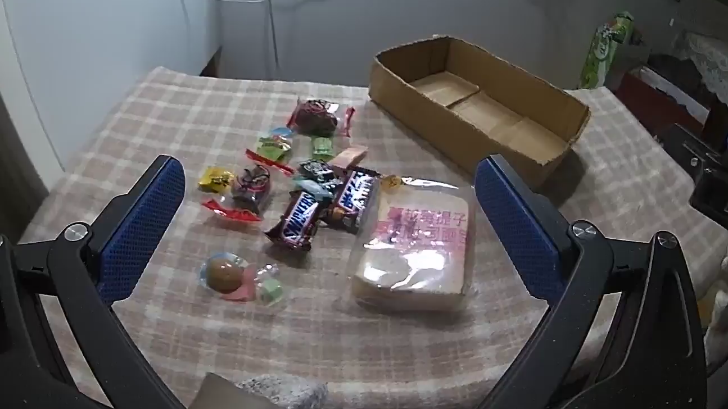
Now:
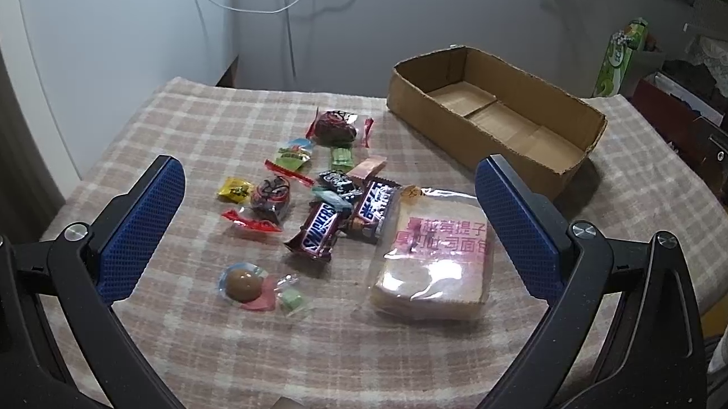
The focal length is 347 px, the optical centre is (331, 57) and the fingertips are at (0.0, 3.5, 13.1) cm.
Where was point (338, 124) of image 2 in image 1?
[319, 113]
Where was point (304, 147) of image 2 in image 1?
[284, 136]
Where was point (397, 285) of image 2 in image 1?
[377, 275]
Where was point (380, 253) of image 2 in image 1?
[360, 243]
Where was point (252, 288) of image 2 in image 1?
[232, 278]
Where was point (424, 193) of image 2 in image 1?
[405, 182]
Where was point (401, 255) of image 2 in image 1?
[381, 245]
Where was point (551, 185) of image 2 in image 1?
[533, 175]
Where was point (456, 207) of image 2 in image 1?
[437, 197]
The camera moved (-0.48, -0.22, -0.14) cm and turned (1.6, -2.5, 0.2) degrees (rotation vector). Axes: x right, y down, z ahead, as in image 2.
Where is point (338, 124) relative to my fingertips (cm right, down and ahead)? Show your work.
Match in image 1: (319, 113)
Lens distortion: small
Without the rotation = (319, 113) rotated by (-1.6, 2.5, -0.2) degrees = (334, 123)
Disparity in x = 334 − 338 = -4 px, too small to triangulate
Estimated depth ≈ 38.5 cm
Right of the camera ≈ 0.8 cm
Down from the camera ≈ 7.6 cm
Offset = (right, down, depth) − fingertips = (0.8, 7.6, 38.5) − (0.0, 3.5, 13.1) = (0.8, 4.1, 25.4) cm
Between the fingers? no
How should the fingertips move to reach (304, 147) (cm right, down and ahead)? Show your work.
Match in image 1: (284, 136)
Lens distortion: small
Without the rotation = (284, 136) rotated by (-1.6, 2.5, -0.2) degrees = (299, 146)
Disparity in x = 299 − 304 = -5 px, too small to triangulate
Estimated depth ≈ 36.1 cm
Right of the camera ≈ -2.9 cm
Down from the camera ≈ 9.6 cm
Offset = (right, down, depth) − fingertips = (-2.9, 9.6, 36.1) − (0.0, 3.5, 13.1) = (-2.9, 6.1, 23.0) cm
Between the fingers? no
